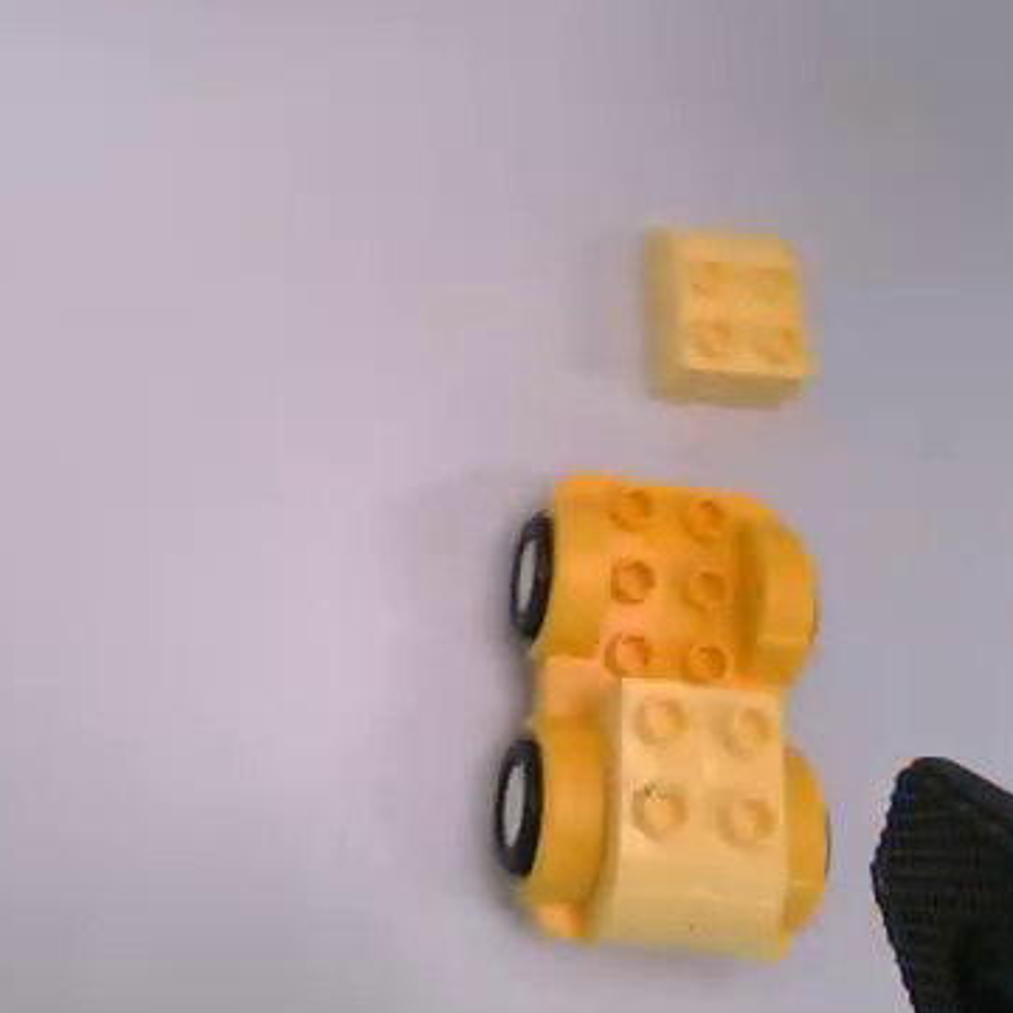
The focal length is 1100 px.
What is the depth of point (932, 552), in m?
0.267
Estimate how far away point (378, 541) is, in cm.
25.5
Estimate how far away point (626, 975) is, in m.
0.223
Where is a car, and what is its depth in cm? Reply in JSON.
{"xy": [637, 578], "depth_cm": 22.9}
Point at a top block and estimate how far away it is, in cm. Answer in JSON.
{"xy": [693, 873], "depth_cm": 19.3}
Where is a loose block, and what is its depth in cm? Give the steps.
Pixel: (730, 322)
Edge pixels: (727, 232), (727, 403)
Size in pixels = 403 - 232 = 171 px
Physical size: about 4.2 cm
Distance = focal length * physical size / size in pixels = 1100 * 4.2 / 171 = 27.0 cm
